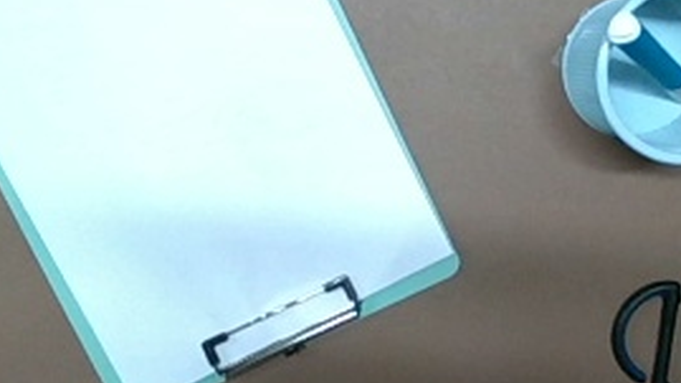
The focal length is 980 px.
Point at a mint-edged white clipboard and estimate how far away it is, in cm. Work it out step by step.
Position in the image: (125, 8)
Edge pixels: (2, 189), (344, 19)
Span in the image = sqrt((344 - 2)**2 + (189 - 19)**2) = 382 px
Physical span ~ 22.0 cm
Depth = focal length * physical span / span in the image = 980 * 22.0 / 382 = 56.4 cm
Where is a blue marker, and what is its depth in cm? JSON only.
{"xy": [626, 31], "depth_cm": 44.3}
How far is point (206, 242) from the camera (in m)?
0.568
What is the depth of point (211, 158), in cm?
56.2
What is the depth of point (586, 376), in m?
0.585
